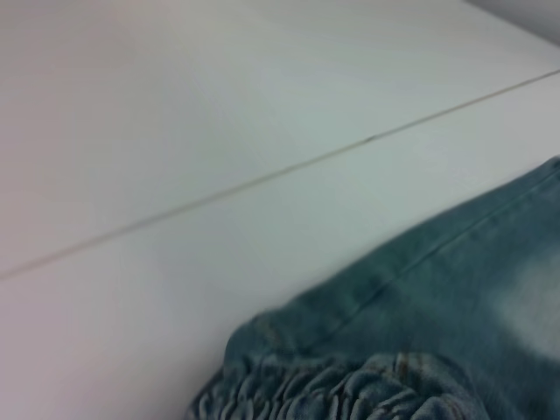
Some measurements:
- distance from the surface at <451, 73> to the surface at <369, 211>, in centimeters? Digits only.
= 32.9
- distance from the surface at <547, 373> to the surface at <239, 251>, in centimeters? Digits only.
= 21.2
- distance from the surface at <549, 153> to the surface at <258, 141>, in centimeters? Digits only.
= 31.2
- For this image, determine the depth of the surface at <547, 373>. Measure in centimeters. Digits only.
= 32.0
